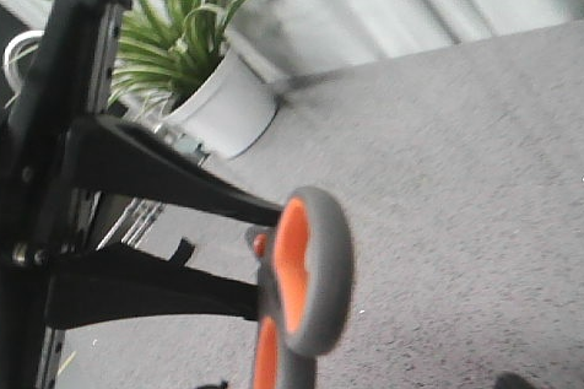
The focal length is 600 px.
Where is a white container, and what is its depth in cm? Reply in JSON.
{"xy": [227, 113], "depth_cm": 101.6}
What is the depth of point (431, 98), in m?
0.697
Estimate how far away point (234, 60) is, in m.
1.002
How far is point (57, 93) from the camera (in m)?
0.201
